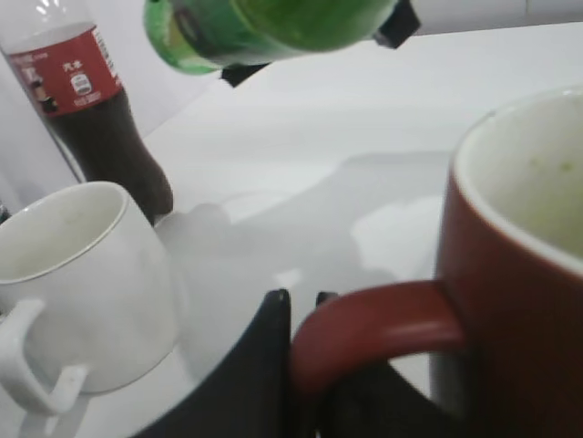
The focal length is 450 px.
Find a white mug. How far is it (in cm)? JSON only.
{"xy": [87, 280], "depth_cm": 22.3}
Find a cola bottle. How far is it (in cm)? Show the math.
Pixel: (53, 45)
Opposite edges: (48, 126), (123, 87)
Span in pixels = √((123 - 48)² + (126 - 87)²) = 85 px
True span ≈ 6.0 cm
Distance = focal length × true span / span in pixels = 450 × 6.0 / 85 = 31.8 cm
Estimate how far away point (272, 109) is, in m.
0.536
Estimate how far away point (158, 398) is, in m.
0.242
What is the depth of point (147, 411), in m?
0.237
